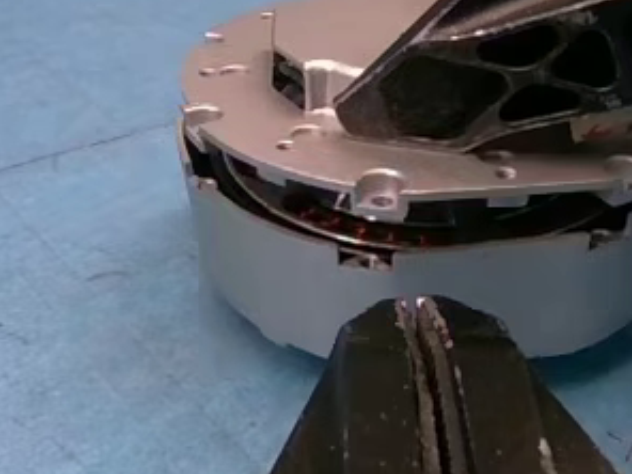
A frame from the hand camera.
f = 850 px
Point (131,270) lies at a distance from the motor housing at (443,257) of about 74 millimeters.
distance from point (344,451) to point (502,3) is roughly 63 millimeters
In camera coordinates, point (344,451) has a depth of 69 millimeters.
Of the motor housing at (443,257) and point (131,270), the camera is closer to the motor housing at (443,257).
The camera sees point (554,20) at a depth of 101 millimeters.
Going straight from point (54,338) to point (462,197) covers 81 millimeters.
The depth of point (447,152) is 121 millimeters.
